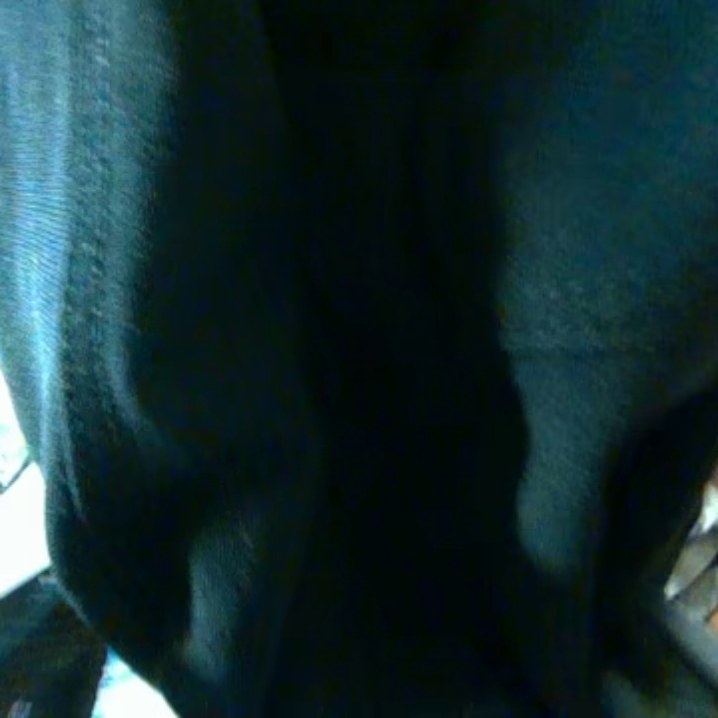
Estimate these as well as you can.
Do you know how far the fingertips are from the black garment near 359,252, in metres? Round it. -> 0.05
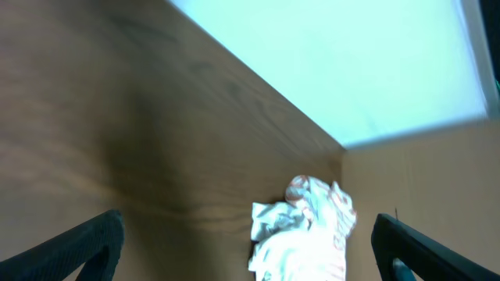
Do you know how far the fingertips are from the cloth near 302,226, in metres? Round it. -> 0.41
